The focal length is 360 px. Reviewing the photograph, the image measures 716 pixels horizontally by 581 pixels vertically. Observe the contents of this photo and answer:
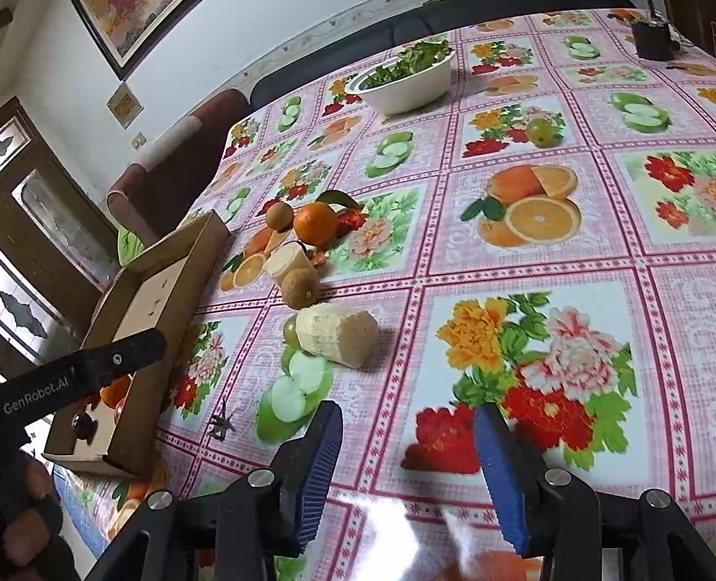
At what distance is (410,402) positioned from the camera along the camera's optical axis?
152mm

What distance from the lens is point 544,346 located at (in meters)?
0.14

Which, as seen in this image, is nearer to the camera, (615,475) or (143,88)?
(615,475)

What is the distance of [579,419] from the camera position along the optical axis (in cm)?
10.6

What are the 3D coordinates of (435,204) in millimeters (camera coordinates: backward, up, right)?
(-248, 63, 55)

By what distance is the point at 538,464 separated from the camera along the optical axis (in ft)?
0.24

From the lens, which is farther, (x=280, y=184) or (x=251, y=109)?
(x=251, y=109)

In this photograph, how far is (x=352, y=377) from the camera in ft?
0.59

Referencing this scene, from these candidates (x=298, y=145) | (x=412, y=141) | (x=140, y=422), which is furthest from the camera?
(x=298, y=145)

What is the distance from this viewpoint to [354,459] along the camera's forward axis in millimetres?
144

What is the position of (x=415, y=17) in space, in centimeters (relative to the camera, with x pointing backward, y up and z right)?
(-118.1, 118.1, 19.5)

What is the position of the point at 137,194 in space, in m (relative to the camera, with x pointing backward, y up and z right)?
(-1.236, 0.411, -0.925)

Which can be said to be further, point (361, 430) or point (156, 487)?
point (156, 487)

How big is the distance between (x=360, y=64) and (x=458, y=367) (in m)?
0.59

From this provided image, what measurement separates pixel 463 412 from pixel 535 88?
1.169 ft

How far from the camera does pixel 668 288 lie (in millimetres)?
119

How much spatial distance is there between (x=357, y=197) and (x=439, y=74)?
0.20 metres

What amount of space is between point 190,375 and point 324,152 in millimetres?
310

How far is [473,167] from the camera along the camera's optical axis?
26.0cm

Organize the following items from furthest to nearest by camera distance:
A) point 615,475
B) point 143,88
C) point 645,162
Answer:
point 143,88, point 645,162, point 615,475

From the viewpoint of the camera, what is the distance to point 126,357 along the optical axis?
154 mm

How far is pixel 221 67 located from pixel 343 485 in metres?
2.25

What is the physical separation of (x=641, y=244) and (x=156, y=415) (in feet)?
1.15
